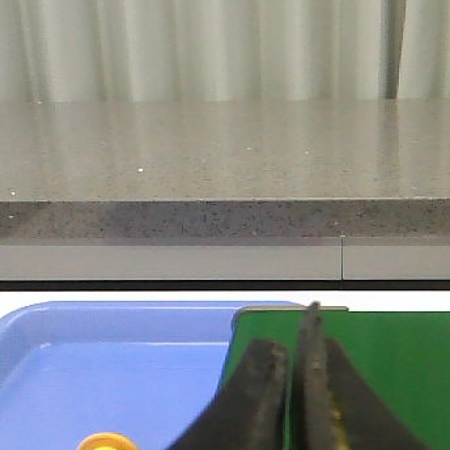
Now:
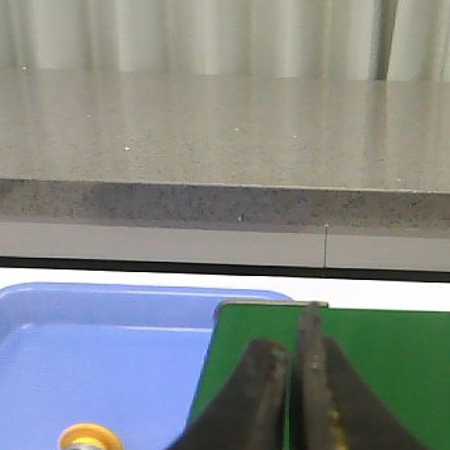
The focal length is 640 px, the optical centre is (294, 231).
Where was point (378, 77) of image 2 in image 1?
[388, 96]
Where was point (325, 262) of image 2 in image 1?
[342, 273]
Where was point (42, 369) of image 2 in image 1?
[60, 386]
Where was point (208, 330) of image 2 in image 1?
[227, 342]
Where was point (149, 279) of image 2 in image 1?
[166, 297]
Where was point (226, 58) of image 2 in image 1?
[237, 84]
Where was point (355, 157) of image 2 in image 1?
[368, 169]
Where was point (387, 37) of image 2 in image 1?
[396, 57]
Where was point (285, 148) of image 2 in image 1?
[298, 164]
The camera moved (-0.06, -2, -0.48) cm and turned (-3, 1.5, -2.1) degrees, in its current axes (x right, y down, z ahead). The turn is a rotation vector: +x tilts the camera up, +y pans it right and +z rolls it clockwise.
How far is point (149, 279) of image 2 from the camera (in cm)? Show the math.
Match in image 1: (166, 297)
Lens distortion: small
Corrected for the turn = (166, 297) rotated by (3, -1.5, 2.1) degrees = (147, 259)
Shift in y = 259 − 279 = -20 px
Pixels from centre = 259 − 231 = 28 px
Depth = (focal length × move down − pixels from centre × move ahead) / shift = (640 × (-2) − 28 × (-0.48)) / (-20) = (-1280 − (-13.44)) / (-20) = -1266.56 / (-20) = 63.3 cm
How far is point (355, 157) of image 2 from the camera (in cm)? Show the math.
Match in image 1: (368, 169)
Lens distortion: small
Corrected for the turn = (368, 169) rotated by (3, -1.5, 2.1) degrees = (354, 138)
Shift in y = 138 − 157 = -19 px
Pixels from centre = 138 − 231 = -93 px
Depth = (focal length × move down − pixels from centre × move ahead) / shift = (640 × (-2) − (-93) × (-0.48)) / (-19) = (-1280 − 44.64) / (-19) = -1324.64 / (-19) = 69.7 cm
